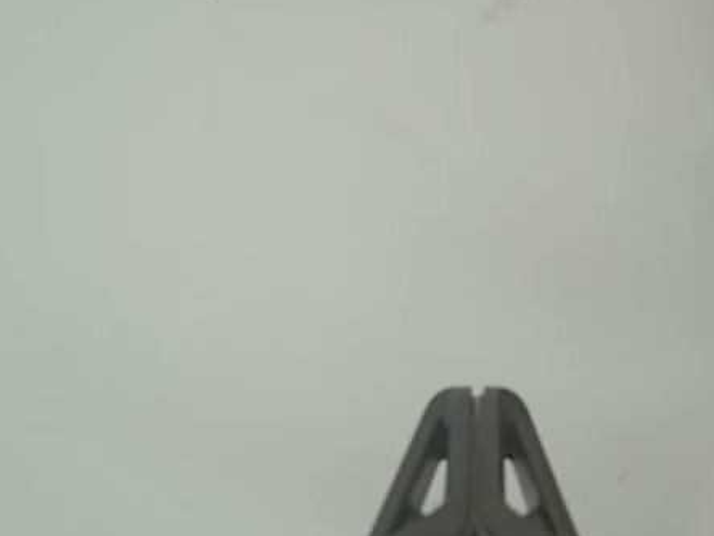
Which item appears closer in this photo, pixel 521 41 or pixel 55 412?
pixel 521 41

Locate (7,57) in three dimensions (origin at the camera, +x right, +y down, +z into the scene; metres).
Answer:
(-0.227, -0.136, 0.576)

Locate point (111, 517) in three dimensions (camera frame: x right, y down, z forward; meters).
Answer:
(-0.218, 0.222, 0.718)

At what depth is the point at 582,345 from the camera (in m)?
0.63

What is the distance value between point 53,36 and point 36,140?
0.239 feet

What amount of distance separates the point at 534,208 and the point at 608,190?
2.25 inches

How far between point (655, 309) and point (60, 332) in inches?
18.51

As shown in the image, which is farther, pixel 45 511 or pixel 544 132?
pixel 45 511

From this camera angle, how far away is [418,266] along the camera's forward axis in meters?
0.61

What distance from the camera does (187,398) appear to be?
2.192 ft

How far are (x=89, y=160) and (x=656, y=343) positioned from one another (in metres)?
0.45

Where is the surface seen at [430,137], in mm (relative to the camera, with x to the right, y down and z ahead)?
(52, -92, 575)

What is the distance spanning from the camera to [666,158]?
0.57 meters

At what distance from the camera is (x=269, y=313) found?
24.96 inches

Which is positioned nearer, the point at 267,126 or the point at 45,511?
the point at 267,126

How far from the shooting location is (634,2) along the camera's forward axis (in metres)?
0.53

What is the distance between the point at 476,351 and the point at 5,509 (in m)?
0.44

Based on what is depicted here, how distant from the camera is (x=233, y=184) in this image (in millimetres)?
598

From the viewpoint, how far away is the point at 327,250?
0.61 meters

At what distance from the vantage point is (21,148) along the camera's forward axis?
0.60 meters

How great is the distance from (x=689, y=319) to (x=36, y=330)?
20.37 inches
